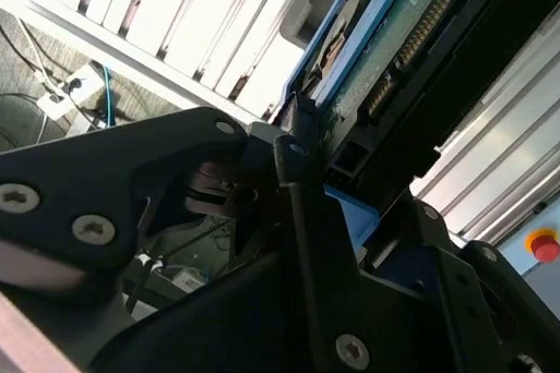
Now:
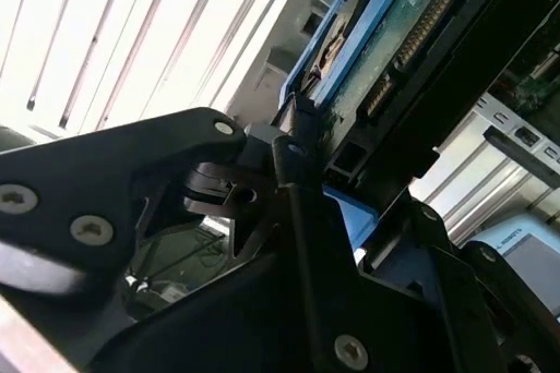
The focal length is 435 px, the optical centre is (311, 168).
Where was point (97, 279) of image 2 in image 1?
on the gripper
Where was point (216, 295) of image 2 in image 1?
on the gripper
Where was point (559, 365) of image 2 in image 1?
on the gripper
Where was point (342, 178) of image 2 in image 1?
moved
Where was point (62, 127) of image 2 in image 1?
[82, 13]
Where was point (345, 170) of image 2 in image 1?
moved
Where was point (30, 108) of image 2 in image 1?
out of view
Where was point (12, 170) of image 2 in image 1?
on the gripper
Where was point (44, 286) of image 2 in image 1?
moved
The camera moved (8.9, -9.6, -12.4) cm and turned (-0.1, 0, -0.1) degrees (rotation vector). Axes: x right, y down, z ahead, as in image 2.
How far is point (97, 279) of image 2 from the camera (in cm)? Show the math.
In image 1: it moves with the camera, so can't triangulate
Depth by eye ≈ 6.4 cm
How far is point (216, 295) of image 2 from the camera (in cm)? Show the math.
In image 1: it moves with the camera, so can't triangulate
Depth by eye ≈ 7.1 cm
